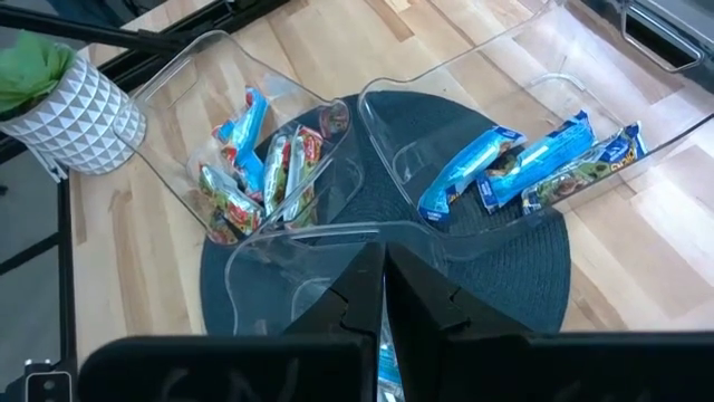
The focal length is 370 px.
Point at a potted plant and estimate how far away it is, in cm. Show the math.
Pixel: (63, 102)
Opposite edges: (31, 150), (93, 66)
Size in the image = sqrt((93 - 31)^2 + (150 - 66)^2) = 104 px
Physical size: about 12.9 cm
Depth = focal length * physical size / size in the image = 370 * 12.9 / 104 = 45.9 cm
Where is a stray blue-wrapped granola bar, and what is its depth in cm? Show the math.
Pixel: (616, 152)
Opposite edges: (577, 158), (589, 183)
Size in the image = sqrt((589 - 577)^2 + (183 - 158)^2) = 28 px
Physical size: about 2.6 cm
Depth = focal length * physical size / size in the image = 370 * 2.6 / 28 = 34.4 cm
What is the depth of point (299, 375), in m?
0.034
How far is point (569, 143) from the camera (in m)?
0.342
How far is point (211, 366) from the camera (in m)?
0.034
